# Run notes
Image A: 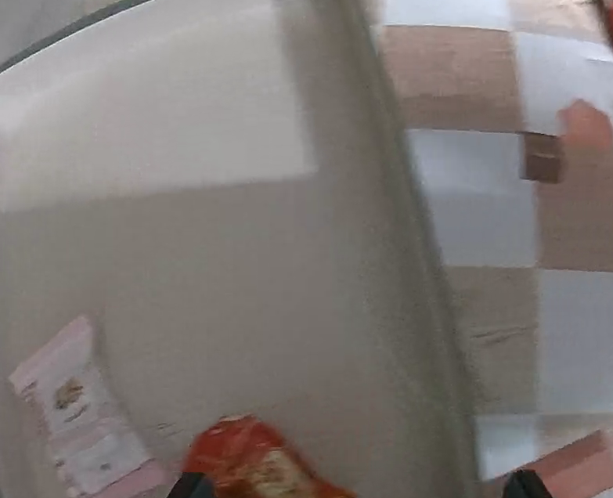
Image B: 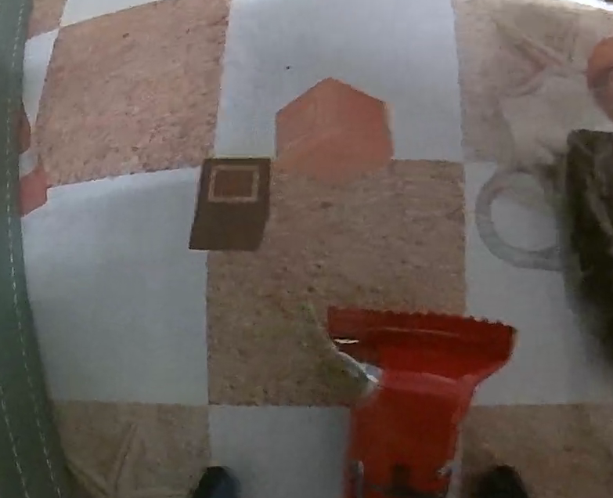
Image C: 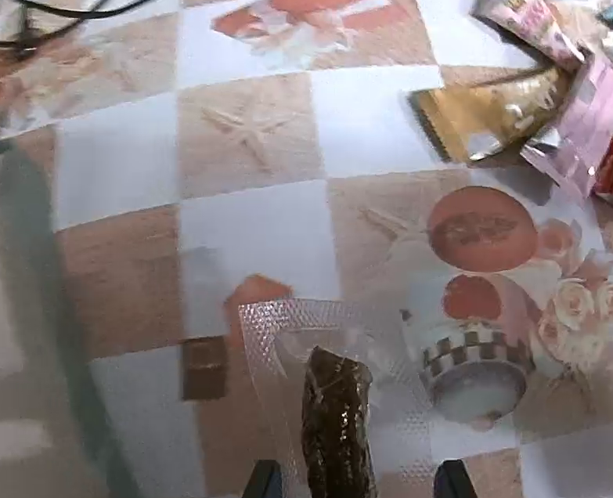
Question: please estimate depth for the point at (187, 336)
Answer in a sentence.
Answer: It's roughly 19.9 cm from the lens.

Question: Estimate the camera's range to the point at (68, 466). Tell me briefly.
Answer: Roughly 17.3 cm.

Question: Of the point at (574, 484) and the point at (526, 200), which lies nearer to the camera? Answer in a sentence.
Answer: Pretty sure it's the point at (574, 484).

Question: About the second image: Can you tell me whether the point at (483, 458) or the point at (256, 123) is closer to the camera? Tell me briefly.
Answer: Closer: the point at (483, 458)

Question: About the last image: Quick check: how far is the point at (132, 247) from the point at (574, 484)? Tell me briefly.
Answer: ~23.1 cm

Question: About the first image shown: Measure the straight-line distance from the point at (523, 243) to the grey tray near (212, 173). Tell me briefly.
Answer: roughly 17.0 cm

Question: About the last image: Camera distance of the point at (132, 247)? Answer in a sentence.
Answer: The point at (132, 247) sits about 21.2 cm away.

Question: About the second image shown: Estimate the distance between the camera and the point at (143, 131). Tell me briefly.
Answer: Estimated at 14.0 cm.

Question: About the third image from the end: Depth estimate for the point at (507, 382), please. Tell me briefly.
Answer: 22.3 cm.

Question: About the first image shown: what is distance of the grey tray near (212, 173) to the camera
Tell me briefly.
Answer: 25.5 cm, roughly.

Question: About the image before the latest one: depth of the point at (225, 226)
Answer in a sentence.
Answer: I'd estimate 13.0 cm.

